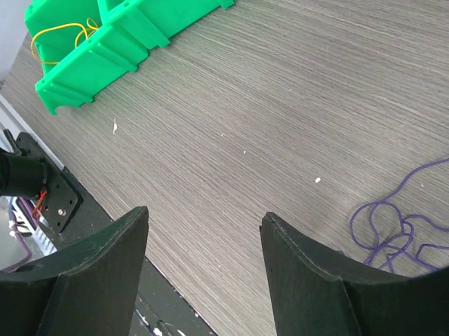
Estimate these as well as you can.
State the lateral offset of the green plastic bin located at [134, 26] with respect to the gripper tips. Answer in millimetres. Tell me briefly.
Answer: Maybe 82mm left.
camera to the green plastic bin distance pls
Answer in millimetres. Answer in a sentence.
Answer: The camera is 331mm from the green plastic bin.
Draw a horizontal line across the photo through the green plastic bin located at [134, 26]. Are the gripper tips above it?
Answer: No.
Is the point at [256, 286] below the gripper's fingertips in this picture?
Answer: Yes.
